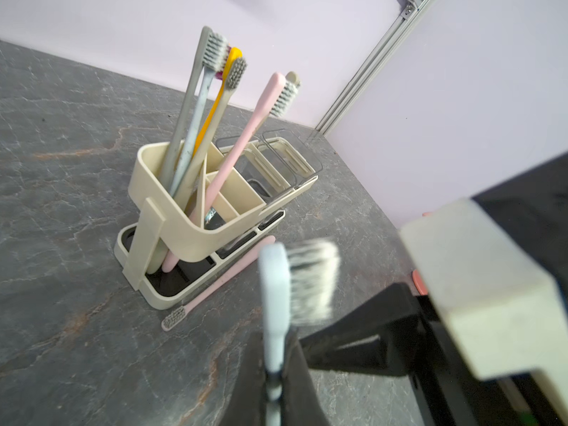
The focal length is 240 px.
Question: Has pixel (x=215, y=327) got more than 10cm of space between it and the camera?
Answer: Yes.

